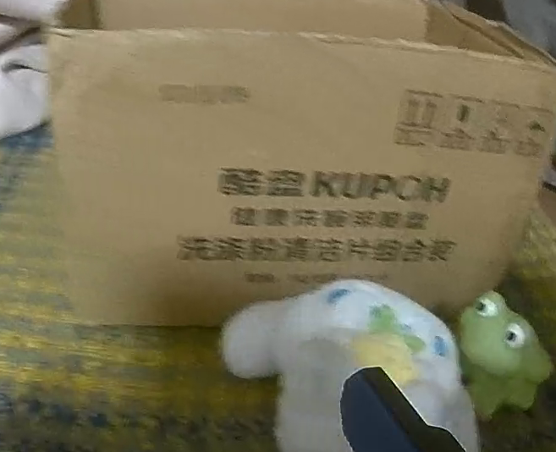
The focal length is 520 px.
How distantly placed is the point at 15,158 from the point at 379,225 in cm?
29.8

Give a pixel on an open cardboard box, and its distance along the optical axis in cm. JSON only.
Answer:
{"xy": [305, 175], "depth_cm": 21.4}

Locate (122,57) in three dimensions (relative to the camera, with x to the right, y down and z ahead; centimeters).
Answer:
(-5.3, -6.0, 17.1)

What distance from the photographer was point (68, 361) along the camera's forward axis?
233mm

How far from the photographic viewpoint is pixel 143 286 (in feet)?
0.778

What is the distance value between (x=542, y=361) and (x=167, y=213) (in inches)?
7.59

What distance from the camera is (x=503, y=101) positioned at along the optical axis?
209 millimetres

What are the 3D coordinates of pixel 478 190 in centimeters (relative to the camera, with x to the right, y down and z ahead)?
(9.7, -1.6, 23.5)

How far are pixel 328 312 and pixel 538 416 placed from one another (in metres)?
0.144

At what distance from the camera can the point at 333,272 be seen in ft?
0.822

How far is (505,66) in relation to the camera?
199mm

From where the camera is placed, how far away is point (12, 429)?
19.5 centimetres

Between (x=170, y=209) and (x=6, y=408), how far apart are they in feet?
0.390

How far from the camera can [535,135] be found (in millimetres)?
223

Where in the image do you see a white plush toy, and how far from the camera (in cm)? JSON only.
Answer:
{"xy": [314, 398], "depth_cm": 17.0}

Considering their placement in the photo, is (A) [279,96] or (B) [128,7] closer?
(A) [279,96]

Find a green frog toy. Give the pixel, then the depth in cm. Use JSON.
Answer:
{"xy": [503, 349], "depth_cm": 20.5}

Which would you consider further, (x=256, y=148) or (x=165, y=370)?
(x=165, y=370)

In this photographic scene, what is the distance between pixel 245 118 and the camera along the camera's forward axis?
0.638 feet
